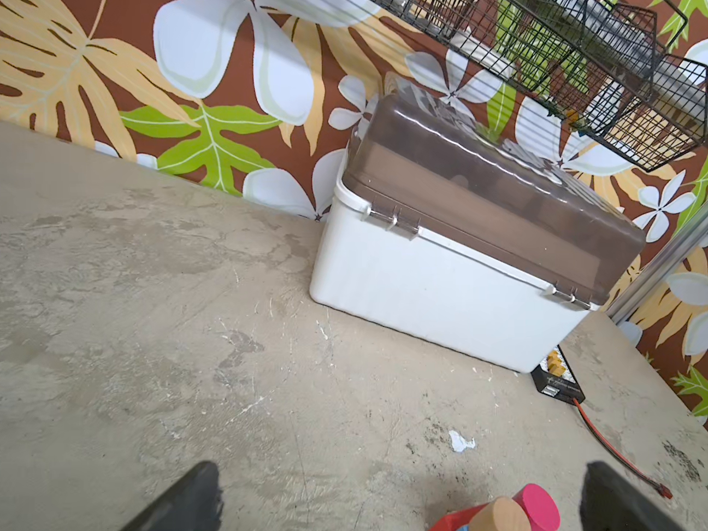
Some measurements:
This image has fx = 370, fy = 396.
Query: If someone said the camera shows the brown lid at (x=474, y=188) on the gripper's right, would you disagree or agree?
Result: Agree
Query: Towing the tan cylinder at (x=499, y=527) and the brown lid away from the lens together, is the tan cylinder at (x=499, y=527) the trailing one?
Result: Yes
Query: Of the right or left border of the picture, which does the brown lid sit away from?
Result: Left
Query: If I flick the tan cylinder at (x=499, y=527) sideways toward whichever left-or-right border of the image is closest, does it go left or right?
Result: Right
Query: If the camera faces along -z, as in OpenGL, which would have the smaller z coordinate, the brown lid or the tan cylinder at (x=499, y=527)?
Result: The brown lid
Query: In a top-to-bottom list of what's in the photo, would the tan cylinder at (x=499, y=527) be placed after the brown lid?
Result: Yes
